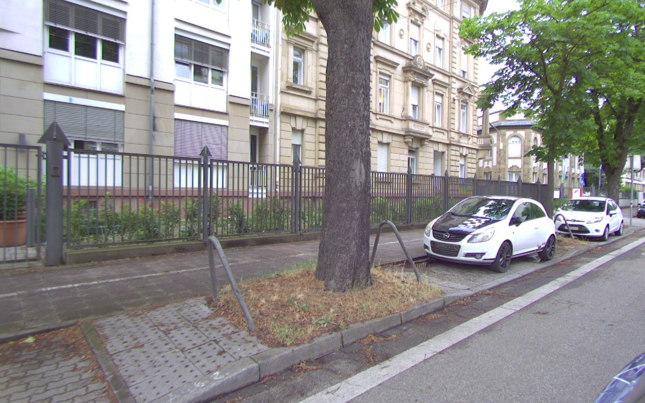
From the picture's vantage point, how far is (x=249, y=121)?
614 inches

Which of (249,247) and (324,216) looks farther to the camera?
(249,247)

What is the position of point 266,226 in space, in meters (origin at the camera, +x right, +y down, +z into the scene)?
(-1.72, 0.72, 11.41)

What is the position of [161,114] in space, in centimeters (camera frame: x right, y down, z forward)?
(-567, -296, 1316)

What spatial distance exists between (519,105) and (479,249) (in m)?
7.35

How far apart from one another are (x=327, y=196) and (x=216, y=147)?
10624 millimetres

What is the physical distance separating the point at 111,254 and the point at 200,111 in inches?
328

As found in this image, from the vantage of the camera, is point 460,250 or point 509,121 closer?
point 460,250

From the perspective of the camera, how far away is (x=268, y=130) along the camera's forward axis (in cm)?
1619

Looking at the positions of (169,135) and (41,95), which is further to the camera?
(169,135)

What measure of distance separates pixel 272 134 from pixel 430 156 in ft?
41.3

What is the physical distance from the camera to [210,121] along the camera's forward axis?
14360 millimetres

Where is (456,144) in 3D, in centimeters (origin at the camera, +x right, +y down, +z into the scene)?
(962, -396, 2662)

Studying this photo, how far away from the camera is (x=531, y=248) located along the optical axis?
8.12 meters

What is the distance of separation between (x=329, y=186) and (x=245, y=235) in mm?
4651

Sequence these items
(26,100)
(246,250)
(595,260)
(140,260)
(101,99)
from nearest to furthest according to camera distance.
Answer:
(140,260) → (246,250) → (595,260) → (26,100) → (101,99)

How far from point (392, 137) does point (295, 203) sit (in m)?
13.4

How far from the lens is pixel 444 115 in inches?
1014

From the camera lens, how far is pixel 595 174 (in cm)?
5869

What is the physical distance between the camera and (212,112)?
14.4m

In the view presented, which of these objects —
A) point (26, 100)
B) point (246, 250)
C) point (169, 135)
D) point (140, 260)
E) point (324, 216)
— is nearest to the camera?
point (324, 216)

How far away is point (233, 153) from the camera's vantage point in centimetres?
1507

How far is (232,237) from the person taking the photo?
995 centimetres
